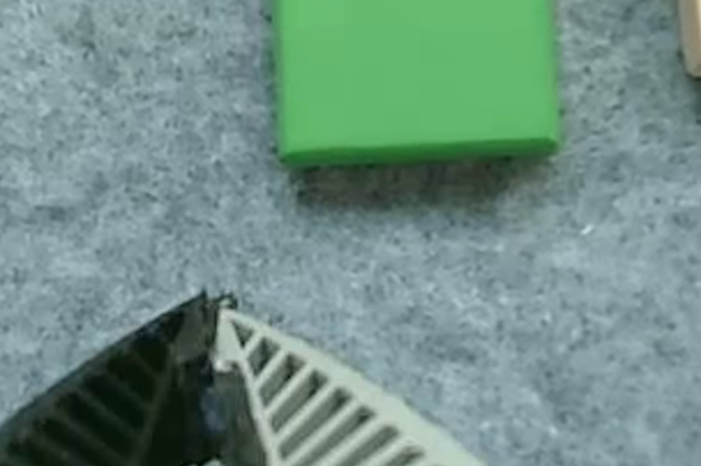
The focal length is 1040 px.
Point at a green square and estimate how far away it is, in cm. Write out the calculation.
Pixel: (413, 12)
Opposite edges: (275, 29), (552, 15)
Size in pixels = sqrt((552 - 275)^2 + (29 - 15)^2) = 277 px
Physical size ≈ 3.4 cm
Distance from the camera = focal length * physical size / size in pixels = 1040 * 3.4 / 277 = 12.8 cm
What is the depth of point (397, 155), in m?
0.130
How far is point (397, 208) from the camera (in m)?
0.137
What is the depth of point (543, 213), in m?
0.134
